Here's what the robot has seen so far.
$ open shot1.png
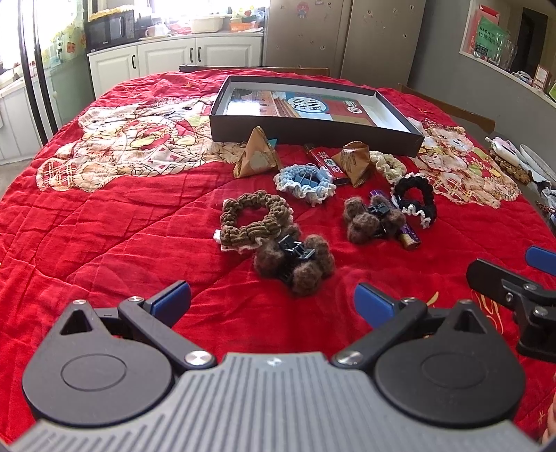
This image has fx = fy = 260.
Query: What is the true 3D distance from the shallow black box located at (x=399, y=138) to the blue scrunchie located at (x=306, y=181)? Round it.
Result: ~7 inches
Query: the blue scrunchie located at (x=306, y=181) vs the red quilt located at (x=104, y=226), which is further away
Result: the blue scrunchie
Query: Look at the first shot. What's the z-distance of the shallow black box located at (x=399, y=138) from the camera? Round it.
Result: ~13 inches
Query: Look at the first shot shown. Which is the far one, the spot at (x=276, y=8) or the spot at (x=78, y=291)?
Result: the spot at (x=276, y=8)
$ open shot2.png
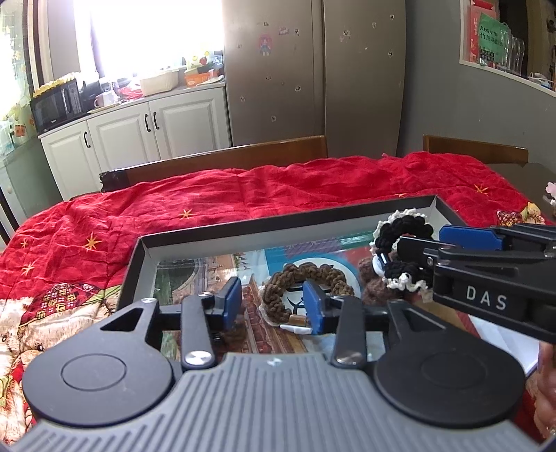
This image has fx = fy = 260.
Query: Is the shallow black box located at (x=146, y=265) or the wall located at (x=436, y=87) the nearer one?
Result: the shallow black box
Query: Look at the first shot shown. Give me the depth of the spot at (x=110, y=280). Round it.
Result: ~7 inches
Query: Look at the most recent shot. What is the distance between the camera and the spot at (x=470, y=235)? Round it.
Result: ~6 inches
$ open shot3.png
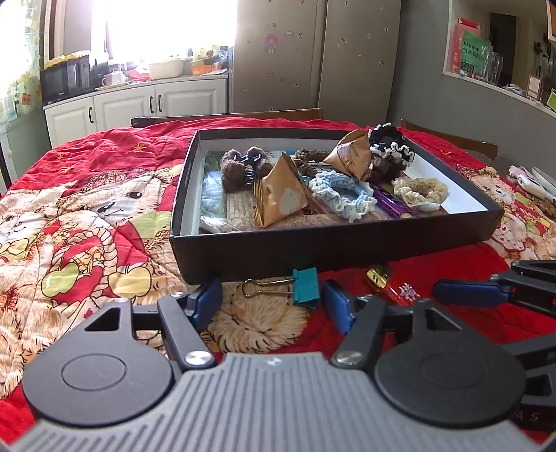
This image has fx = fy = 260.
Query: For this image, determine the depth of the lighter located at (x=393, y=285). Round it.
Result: ~6 inches
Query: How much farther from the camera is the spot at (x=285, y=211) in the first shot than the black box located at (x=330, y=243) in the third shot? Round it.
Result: 2 inches
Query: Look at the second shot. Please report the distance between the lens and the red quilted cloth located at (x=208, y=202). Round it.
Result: ~13 inches
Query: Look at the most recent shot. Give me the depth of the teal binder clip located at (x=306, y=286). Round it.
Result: ~6 inches
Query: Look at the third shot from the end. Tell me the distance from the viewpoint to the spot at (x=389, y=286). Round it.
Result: ~8 inches
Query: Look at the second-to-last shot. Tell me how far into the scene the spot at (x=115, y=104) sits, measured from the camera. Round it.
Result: ~48 inches
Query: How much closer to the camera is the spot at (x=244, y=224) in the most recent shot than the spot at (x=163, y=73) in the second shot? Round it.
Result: 42 inches
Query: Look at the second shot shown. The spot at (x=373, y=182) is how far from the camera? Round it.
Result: ~14 inches
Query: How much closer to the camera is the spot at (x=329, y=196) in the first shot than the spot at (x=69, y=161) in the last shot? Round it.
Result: 2 inches
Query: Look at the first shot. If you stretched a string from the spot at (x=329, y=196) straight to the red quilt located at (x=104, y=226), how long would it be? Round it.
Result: ~9 inches
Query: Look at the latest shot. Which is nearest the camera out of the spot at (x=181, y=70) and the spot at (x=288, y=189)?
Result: the spot at (x=288, y=189)
